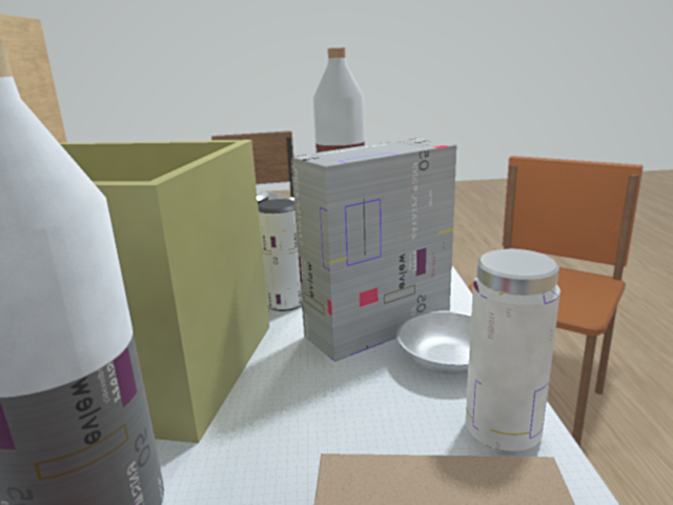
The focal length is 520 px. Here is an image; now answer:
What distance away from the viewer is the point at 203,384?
0.442m

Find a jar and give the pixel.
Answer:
[511, 347]

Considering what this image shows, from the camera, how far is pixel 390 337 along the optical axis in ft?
1.893

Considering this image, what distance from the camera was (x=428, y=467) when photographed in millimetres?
350

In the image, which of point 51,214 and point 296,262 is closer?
point 51,214

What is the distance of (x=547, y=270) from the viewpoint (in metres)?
0.363

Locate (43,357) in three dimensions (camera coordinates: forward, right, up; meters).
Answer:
(0.243, -0.137, -0.049)

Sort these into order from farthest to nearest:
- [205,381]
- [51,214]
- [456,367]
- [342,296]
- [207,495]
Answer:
[342,296], [456,367], [205,381], [207,495], [51,214]

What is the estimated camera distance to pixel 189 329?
0.414 metres

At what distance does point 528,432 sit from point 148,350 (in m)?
0.301

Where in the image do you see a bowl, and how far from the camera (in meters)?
[437,340], 0.567 meters

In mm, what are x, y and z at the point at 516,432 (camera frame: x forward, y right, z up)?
(398, 138, -138)

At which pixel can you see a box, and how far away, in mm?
(372, 240), 525 mm

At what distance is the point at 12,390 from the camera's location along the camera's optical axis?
0.798 feet

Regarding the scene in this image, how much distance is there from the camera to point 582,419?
159.2 cm

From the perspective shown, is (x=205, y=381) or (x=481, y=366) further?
(x=205, y=381)

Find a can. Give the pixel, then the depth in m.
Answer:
(280,254), 0.626 m

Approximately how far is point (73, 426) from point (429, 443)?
0.897ft

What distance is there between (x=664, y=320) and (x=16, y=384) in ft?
9.054

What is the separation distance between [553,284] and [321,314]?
249 mm

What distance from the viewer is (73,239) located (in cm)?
24.1
